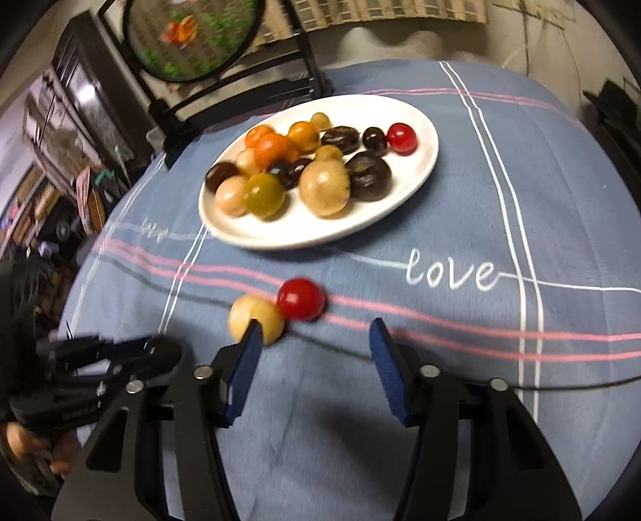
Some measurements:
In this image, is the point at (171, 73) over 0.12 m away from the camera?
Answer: Yep.
